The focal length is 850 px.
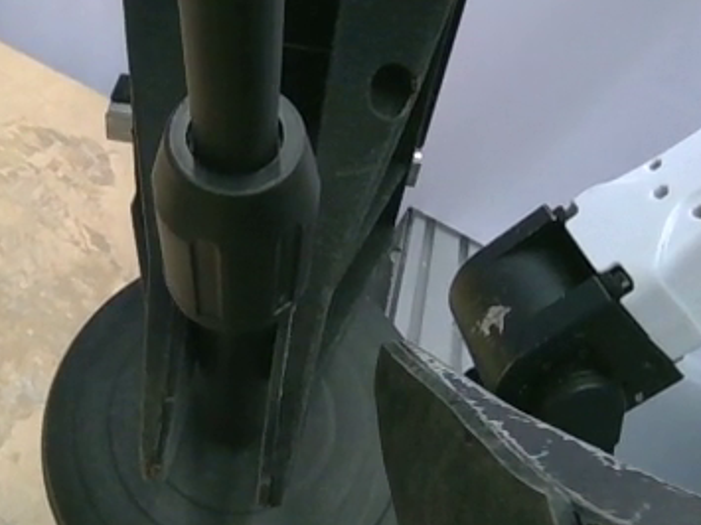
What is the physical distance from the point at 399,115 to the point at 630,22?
0.506m

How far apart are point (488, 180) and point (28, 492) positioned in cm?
45.2

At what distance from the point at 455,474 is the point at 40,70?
584mm

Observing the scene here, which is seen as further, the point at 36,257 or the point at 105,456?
the point at 36,257

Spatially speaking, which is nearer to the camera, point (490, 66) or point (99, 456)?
point (99, 456)

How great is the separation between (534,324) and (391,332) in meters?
0.135

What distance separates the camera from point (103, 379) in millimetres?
218

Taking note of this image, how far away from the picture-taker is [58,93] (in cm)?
59.4

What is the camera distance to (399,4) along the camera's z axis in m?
0.149

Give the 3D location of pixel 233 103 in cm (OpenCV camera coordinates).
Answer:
(-1.3, -1.8, 9.5)

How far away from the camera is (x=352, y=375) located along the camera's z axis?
0.228 meters

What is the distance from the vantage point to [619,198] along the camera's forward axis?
1.224ft

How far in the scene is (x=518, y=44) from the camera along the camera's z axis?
2.062ft

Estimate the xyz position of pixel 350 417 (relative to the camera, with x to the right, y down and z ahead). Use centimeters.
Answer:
(-0.1, 3.9, 22.4)

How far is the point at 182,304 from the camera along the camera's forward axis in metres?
0.129

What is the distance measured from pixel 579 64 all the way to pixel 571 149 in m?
0.065

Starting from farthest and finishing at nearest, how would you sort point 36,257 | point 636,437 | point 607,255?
point 636,437
point 36,257
point 607,255

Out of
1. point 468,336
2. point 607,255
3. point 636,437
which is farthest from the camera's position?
point 636,437

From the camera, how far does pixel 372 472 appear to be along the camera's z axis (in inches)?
8.74

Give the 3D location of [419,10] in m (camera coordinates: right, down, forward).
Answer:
(0.012, -0.044, 0.150)

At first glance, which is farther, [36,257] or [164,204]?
[36,257]

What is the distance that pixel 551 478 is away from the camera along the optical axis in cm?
9.1

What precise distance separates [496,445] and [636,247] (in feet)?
0.902
